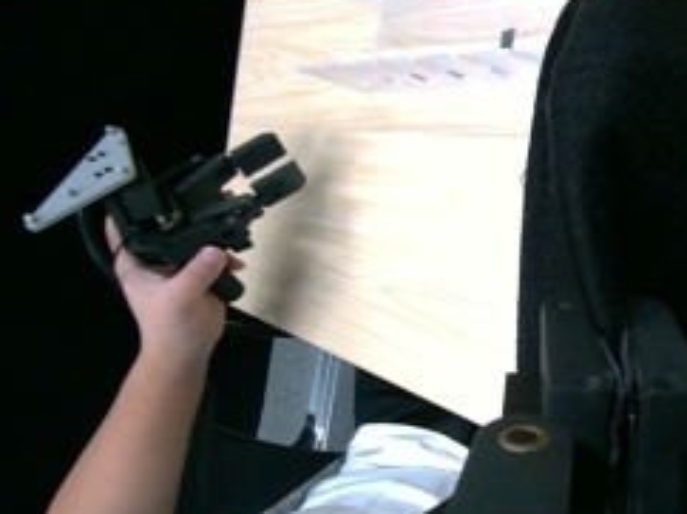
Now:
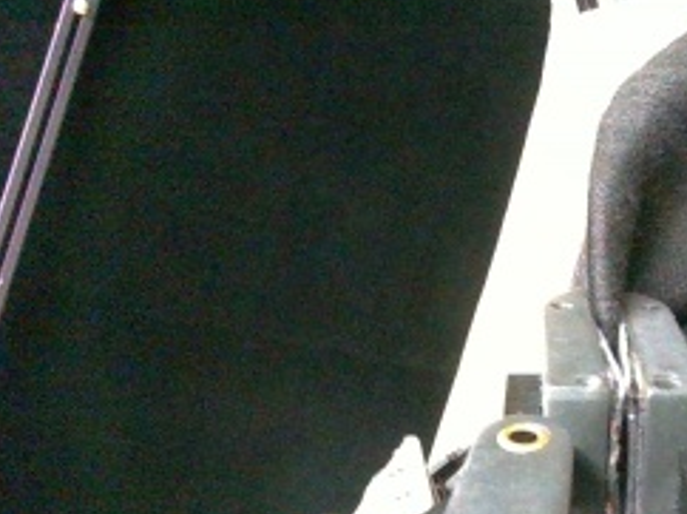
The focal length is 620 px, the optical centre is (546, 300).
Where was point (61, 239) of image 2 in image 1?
out of view
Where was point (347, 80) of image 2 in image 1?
out of view
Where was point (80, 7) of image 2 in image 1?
out of view
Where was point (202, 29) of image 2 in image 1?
out of view
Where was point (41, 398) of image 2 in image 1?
out of view
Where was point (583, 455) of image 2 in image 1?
moved
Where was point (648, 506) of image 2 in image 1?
moved
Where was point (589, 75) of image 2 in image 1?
out of view
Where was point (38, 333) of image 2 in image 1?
out of view
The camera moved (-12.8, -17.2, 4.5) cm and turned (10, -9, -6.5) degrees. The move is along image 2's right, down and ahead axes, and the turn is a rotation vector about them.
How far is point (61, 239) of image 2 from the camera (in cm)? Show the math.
In image 1: out of view, so can't triangulate
Depth by eye ~ 92.9 cm
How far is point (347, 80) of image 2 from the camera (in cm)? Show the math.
In image 1: out of view, so can't triangulate
Depth by eye ~ 114.4 cm
